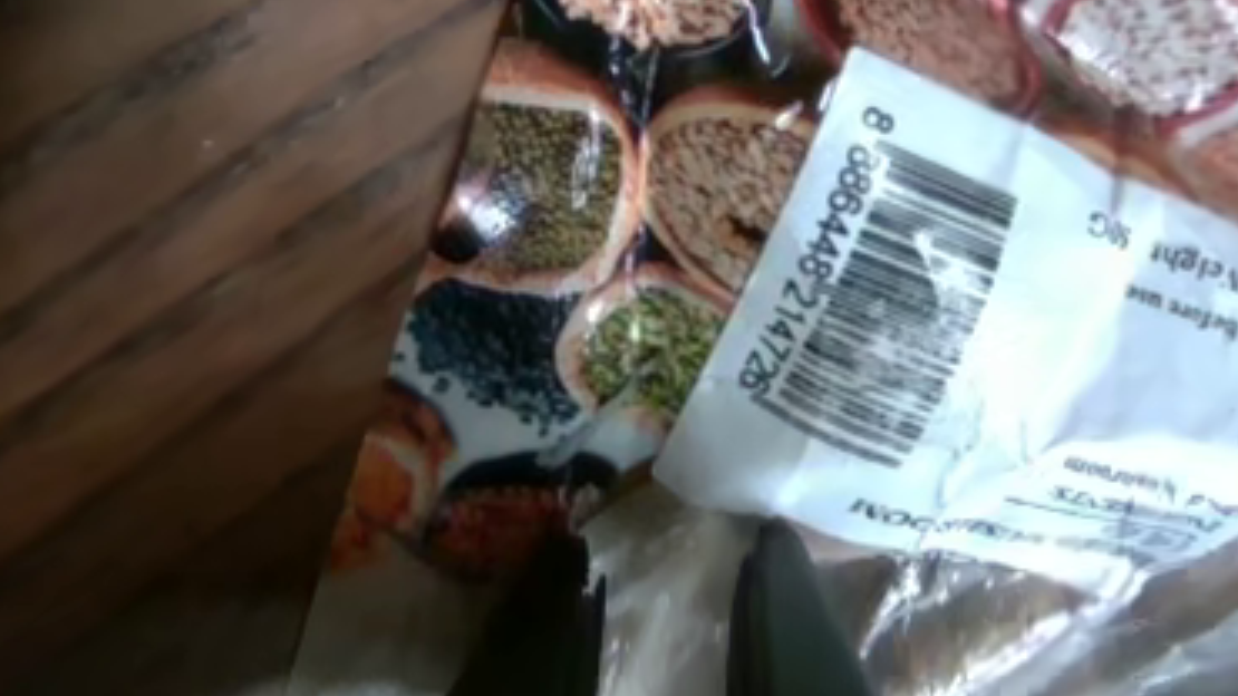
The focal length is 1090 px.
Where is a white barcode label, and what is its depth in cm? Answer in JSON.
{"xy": [1005, 386], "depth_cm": 9.6}
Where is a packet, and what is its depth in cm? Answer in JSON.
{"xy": [928, 68], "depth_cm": 8.9}
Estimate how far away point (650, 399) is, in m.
0.087
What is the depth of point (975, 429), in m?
0.096
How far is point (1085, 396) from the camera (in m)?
0.099
